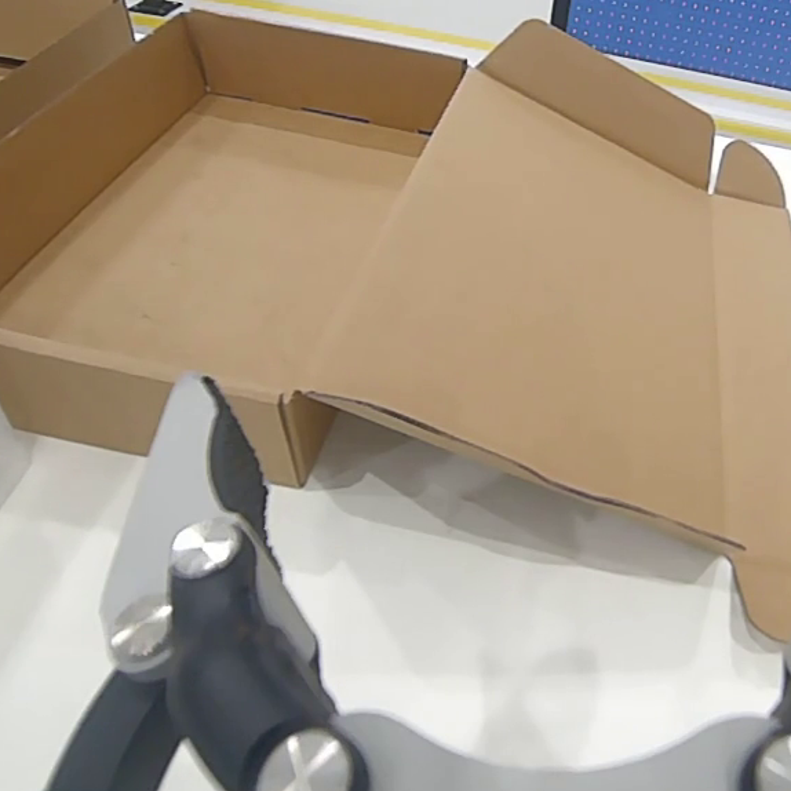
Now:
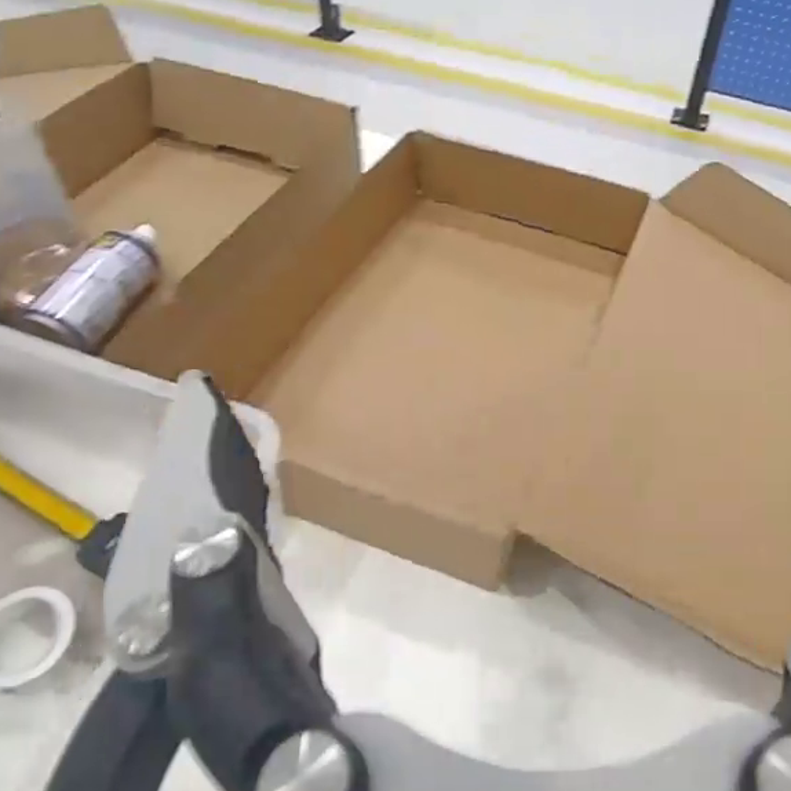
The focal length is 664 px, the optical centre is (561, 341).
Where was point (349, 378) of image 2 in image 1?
[113, 279]
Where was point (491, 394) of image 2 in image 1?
[291, 283]
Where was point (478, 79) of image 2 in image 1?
hidden
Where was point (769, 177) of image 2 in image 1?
hidden
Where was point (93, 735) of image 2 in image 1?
on the gripper
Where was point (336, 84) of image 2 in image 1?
hidden
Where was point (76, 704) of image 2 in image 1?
out of view
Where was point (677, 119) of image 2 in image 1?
hidden
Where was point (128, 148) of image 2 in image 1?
out of view
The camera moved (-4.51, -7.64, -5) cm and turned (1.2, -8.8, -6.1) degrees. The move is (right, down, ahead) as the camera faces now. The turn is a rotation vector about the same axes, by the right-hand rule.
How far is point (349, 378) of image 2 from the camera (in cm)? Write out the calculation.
In image 1: (113, 279)
Lens distortion: too large to triangulate
Depth by eye ≈ 45.4 cm
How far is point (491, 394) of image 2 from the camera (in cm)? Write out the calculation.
In image 1: (291, 283)
Lens distortion: small
Corrected for the turn = (291, 283) rotated by (-1.2, 8.8, 6.1) degrees = (410, 278)
Disparity in y = 278 - 394 = -116 px
Pixels from centre = 278 - 341 = -63 px
Depth = (focal length * move down - pixels from centre * move ahead) / disparity = (664 * (-7.64) - (-63) * (-5)) / (-116) = (-5072.96 - 315) / (-116) = -5387.96 / (-116) = 46.4 cm
